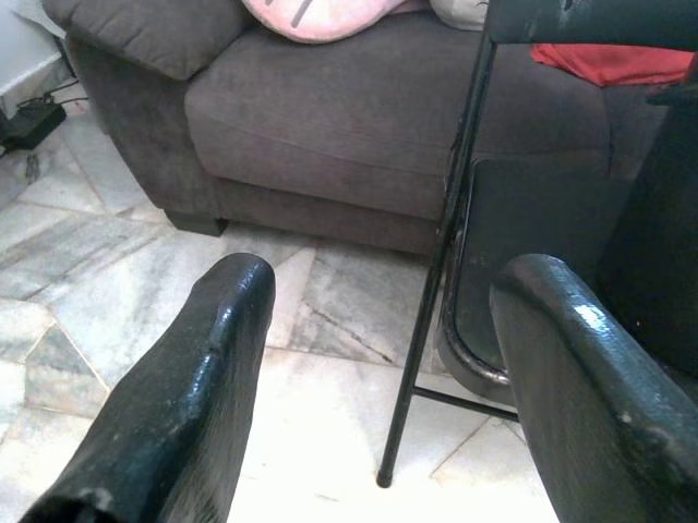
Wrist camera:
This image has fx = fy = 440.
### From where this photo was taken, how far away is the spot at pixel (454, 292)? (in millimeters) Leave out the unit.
468

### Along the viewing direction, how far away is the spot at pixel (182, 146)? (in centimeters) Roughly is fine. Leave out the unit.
82

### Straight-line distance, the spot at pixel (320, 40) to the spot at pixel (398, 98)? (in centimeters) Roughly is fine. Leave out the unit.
17

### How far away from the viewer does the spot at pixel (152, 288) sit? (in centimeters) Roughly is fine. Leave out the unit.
94

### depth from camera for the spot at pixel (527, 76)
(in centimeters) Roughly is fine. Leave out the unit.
71

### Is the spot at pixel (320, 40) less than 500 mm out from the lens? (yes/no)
no

